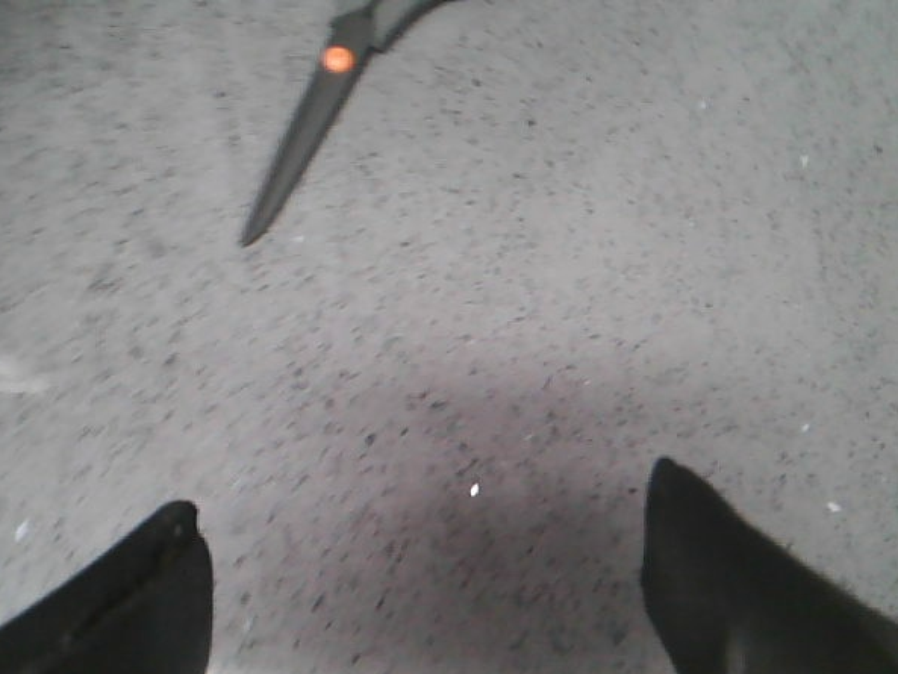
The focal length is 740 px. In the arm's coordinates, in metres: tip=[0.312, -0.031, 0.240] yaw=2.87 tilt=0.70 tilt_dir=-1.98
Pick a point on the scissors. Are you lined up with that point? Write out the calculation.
Scissors: pixel (367, 26)
Where the gripper would land if lowered straight down: (388, 581)
Error right in the picture ≈ -0.009 m
Error up in the picture ≈ 0.211 m
Picture right, in the arm's axes = (cos(yaw), sin(yaw)) = (cos(2.87), sin(2.87)) = (-0.963, 0.268)
Picture up, in the arm's axes = (-sin(yaw), cos(yaw)) = (-0.268, -0.963)
Move = error right * picture right + error up * picture up = -0.009 * (-0.963, 0.268) + 0.211 * (-0.268, -0.963) = (-0.048, -0.206) m
New position = tip + move = (0.312, -0.031) + (-0.048, -0.206) = (0.264, -0.237) m
Length of the move = sqrt((-0.048)^2 + (-0.206)^2) = 0.212 m
Lined up (within 0.02 m)? 0.212 >= 0.02, so no
